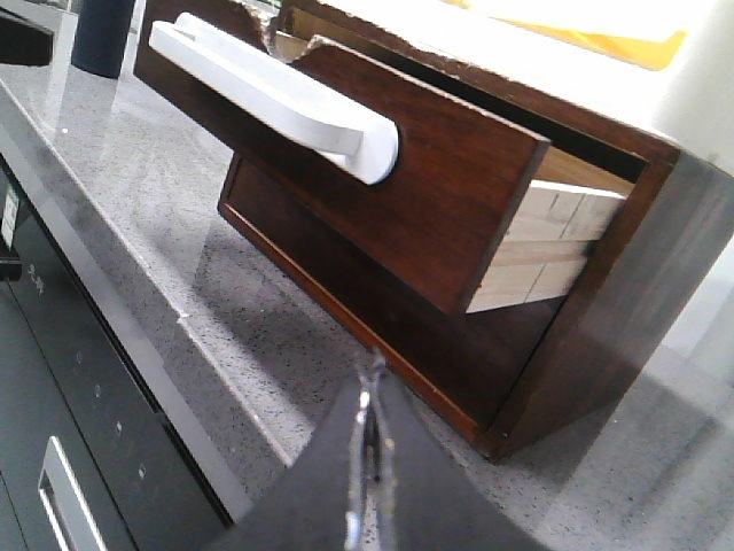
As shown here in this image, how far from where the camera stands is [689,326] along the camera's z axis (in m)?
0.702

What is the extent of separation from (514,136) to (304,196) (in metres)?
0.120

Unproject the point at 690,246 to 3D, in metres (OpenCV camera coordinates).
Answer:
(0.214, -0.012, 0.379)

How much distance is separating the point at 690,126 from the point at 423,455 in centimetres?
28.4

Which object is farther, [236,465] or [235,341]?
[235,341]

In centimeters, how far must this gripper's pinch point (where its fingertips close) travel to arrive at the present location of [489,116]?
13.9

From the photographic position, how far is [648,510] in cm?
37.1

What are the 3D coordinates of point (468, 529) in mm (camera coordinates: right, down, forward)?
(11, 31, 65)

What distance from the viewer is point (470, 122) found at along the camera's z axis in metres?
0.221

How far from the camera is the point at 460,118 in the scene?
224 mm

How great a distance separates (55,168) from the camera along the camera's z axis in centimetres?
51.3

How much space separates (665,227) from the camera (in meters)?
0.316

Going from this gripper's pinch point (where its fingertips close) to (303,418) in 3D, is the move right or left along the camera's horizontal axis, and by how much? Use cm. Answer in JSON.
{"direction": "left", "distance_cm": 3.9}

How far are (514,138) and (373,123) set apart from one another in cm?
6.7

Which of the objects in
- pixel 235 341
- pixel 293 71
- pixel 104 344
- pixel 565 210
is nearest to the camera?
pixel 565 210

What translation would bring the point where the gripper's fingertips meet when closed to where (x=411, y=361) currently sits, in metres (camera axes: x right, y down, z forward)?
(0.026, 0.034, 0.262)

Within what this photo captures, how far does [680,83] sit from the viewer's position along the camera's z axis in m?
0.283

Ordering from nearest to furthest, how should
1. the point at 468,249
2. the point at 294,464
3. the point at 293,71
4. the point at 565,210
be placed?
the point at 294,464 < the point at 468,249 < the point at 565,210 < the point at 293,71

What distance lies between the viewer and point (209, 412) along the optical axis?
1.039 ft

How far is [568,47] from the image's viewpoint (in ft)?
1.049

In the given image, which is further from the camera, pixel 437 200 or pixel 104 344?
pixel 104 344

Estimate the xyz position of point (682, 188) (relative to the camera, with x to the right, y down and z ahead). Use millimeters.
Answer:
(166, -40, 302)

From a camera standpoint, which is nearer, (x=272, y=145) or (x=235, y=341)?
(x=272, y=145)

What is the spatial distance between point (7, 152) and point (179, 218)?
0.250 metres

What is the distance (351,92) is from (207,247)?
0.245 meters

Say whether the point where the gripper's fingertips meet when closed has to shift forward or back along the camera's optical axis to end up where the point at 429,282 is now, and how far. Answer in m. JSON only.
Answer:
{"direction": "forward", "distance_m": 0.119}

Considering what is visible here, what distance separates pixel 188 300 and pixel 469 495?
33.7 centimetres
